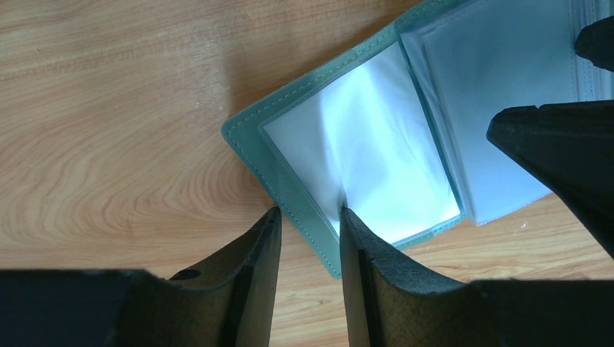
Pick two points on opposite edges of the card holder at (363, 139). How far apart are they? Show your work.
Real span ~ 13.1 cm
Edge pixels: (287, 216), (572, 45)
Span in pixels = sqrt((572 - 287)**2 + (216 - 45)**2) = 332 px
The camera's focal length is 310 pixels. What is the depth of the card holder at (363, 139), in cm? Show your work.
Distance from the camera = focal length * real span / span in pixels = 310 * 13.1 / 332 = 12.2 cm
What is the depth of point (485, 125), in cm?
12.4
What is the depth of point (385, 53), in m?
0.118
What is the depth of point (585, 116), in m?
0.075
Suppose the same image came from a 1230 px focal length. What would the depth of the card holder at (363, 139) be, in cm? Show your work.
Distance from the camera = focal length * real span / span in pixels = 1230 * 13.1 / 332 = 48.5 cm
